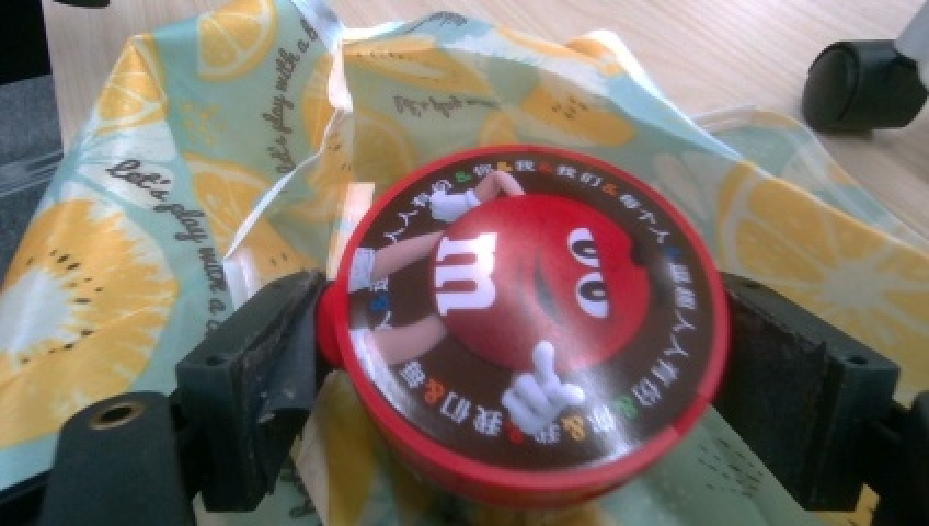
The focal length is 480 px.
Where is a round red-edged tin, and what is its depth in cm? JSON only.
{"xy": [562, 266], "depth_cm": 6.7}
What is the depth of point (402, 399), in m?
0.06
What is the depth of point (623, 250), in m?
0.07
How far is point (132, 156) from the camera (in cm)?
9.2
